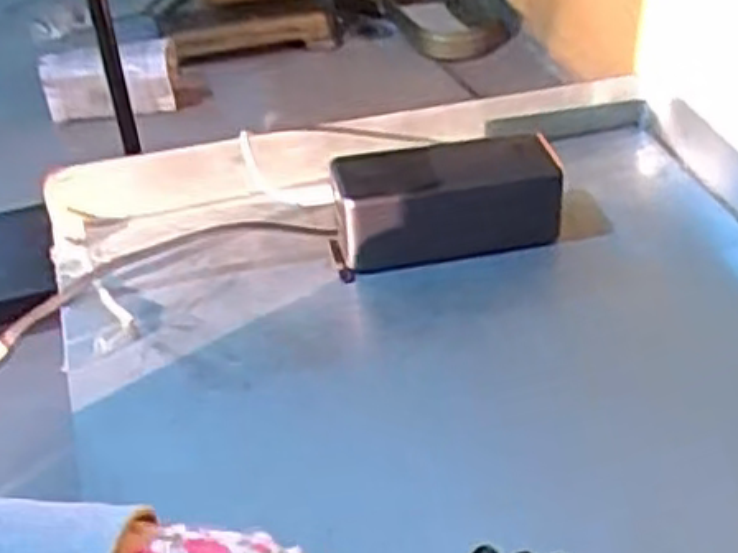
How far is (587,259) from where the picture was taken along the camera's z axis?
61.2cm

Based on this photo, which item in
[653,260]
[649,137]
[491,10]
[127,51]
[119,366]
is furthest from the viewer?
[491,10]

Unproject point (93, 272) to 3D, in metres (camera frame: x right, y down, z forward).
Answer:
(-0.153, -0.002, 0.609)

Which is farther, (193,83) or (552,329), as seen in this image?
(193,83)

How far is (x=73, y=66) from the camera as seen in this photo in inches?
91.70

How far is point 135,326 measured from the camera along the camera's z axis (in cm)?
58.0

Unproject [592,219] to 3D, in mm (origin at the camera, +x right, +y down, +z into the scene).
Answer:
(134, -34, 625)

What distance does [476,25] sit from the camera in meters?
2.709

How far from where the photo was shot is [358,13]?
2.695m

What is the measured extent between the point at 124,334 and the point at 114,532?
259 mm

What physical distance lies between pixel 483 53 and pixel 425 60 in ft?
0.482

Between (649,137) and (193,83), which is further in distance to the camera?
(193,83)

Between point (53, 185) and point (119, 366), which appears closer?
point (119, 366)

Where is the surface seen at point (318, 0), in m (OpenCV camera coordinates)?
(-0.120, -0.677, 2.643)

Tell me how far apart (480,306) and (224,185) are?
0.182 m

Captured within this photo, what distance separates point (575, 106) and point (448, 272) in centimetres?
17.5

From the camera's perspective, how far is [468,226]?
0.598 m

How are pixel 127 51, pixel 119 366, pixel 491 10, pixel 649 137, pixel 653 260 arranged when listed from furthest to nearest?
pixel 491 10, pixel 127 51, pixel 649 137, pixel 653 260, pixel 119 366

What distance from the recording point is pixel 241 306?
600mm

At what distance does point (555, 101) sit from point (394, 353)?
222 mm

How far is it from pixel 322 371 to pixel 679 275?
0.212 m

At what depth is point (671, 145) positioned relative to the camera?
0.684 metres

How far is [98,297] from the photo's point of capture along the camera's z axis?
59.7 centimetres
